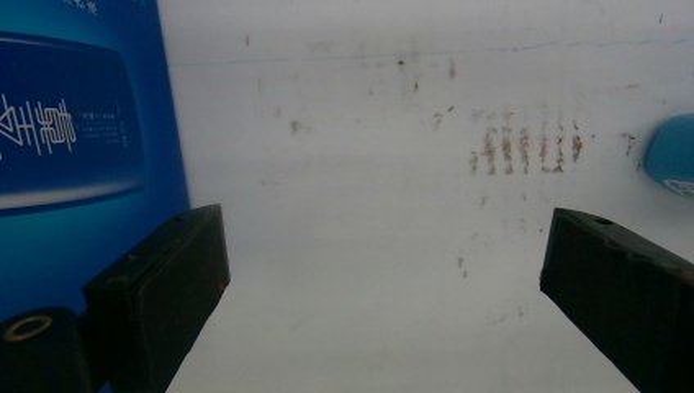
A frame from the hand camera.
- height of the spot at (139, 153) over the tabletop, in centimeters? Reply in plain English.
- Measured up from the tabletop, the spot at (139, 153) is at 5 cm.
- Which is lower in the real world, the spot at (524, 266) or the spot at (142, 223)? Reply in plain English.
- Of the spot at (524, 266) and the spot at (142, 223), the spot at (524, 266) is lower.
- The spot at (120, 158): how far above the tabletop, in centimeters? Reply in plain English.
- The spot at (120, 158) is 7 cm above the tabletop.
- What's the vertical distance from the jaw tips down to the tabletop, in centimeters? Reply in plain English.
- The tool tip's height over the tabletop is 12 cm.
